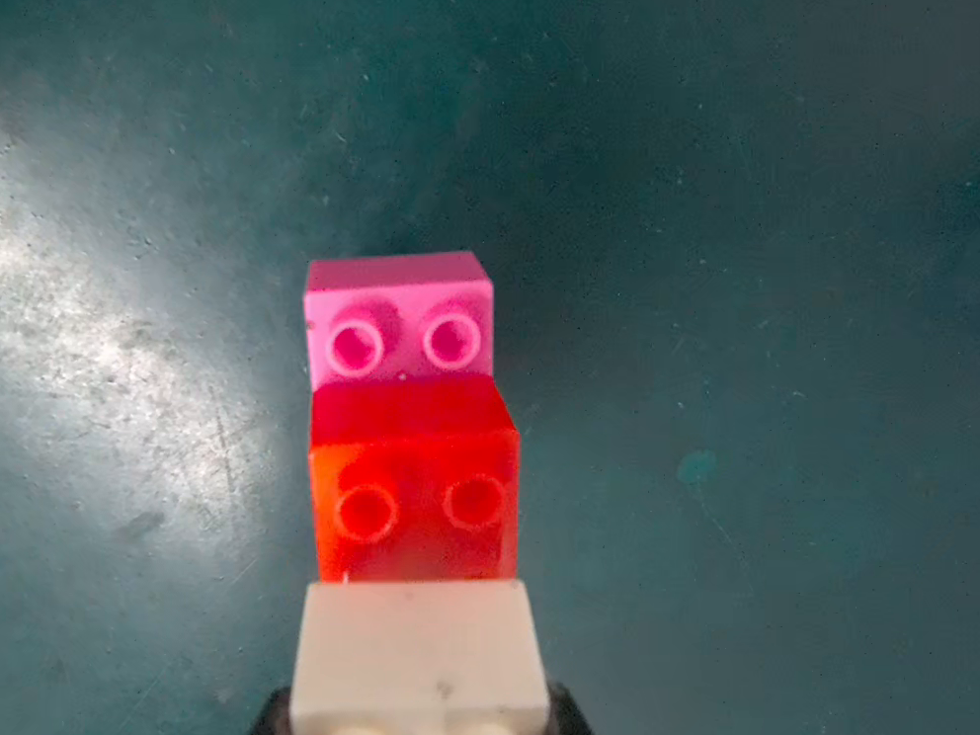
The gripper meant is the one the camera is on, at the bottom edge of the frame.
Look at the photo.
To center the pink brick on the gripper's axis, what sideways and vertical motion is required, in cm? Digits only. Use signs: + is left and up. +0.1, +4.3
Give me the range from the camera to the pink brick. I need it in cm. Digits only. 11.4
